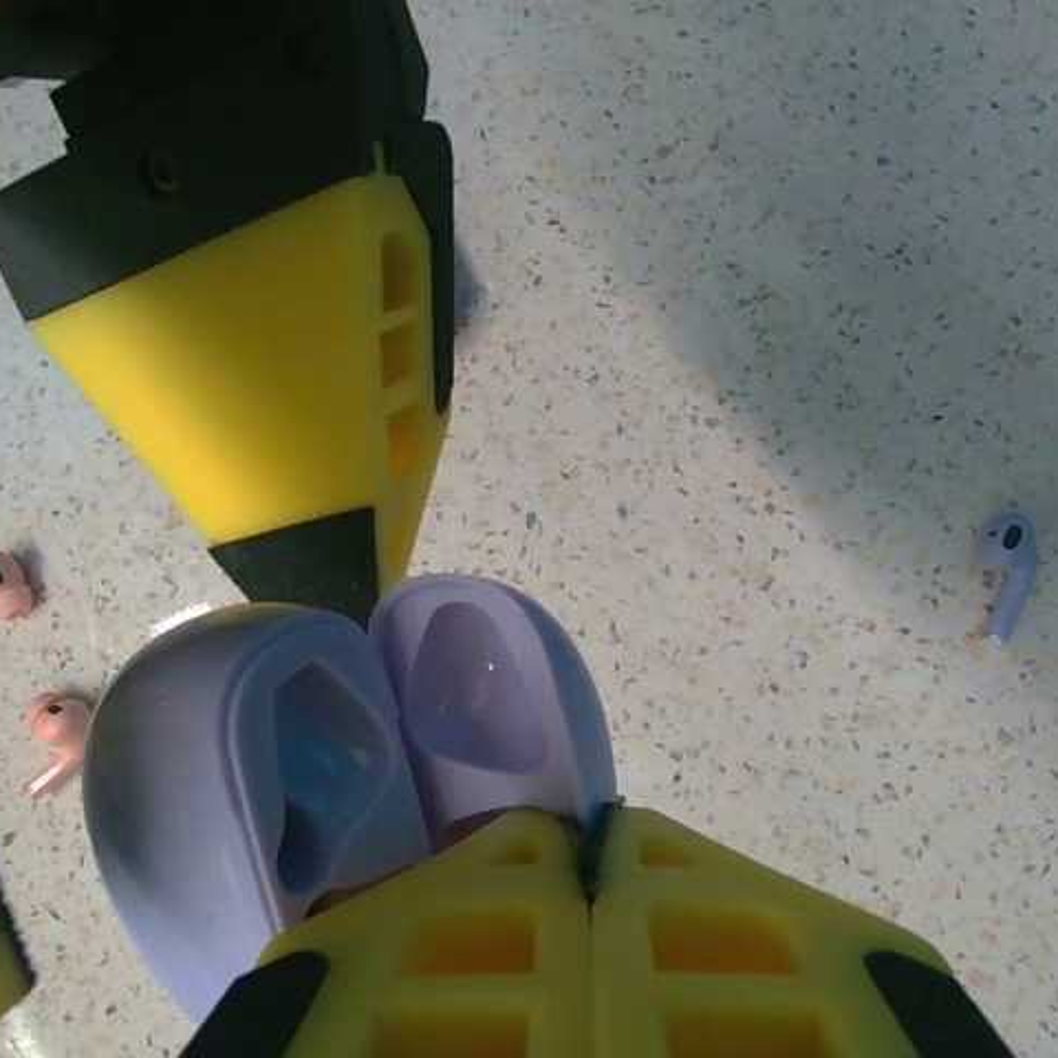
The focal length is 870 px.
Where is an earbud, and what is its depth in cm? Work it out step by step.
Pixel: (1006, 541)
Edges: (1008, 512), (1008, 638)
Size in the image = 638 − 512 = 126 px
Real size ≈ 3.2 cm
Distance from the camera = focal length × real size / size in the image = 870 × 3.2 / 126 = 22.1 cm
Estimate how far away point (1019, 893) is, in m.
0.211
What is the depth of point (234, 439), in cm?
11.6
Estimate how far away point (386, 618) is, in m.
0.092
